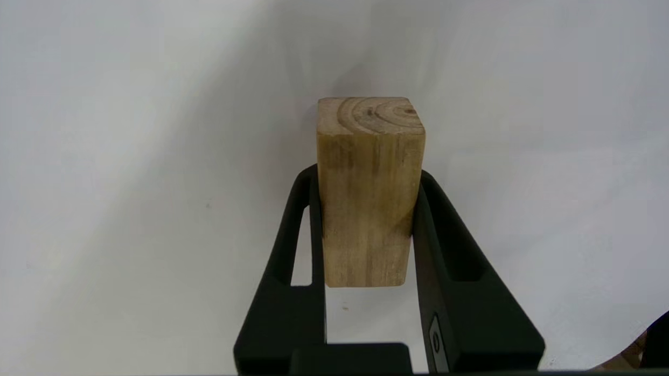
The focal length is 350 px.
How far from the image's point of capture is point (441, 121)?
129 mm

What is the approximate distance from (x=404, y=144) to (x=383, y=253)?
0.04m

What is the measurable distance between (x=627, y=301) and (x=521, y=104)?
141 millimetres

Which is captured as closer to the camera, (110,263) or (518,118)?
(518,118)

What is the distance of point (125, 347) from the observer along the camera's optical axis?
19.8 centimetres

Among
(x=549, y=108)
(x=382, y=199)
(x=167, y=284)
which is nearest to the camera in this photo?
(x=382, y=199)

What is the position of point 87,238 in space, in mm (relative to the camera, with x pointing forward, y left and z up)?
(157, 111, -23)

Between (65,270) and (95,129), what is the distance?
82mm

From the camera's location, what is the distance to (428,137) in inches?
5.22

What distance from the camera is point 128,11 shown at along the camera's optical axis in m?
0.11

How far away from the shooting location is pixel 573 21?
0.365 feet

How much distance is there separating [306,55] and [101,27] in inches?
2.58

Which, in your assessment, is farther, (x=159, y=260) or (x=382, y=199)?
(x=159, y=260)

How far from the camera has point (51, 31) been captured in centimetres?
11.2

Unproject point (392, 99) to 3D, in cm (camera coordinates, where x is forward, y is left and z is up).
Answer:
(11.5, -1.9, 2.9)

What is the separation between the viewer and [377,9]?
0.11 m

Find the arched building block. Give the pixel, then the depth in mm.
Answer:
(369, 192), 100 mm

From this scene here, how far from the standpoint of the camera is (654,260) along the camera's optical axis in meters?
0.17
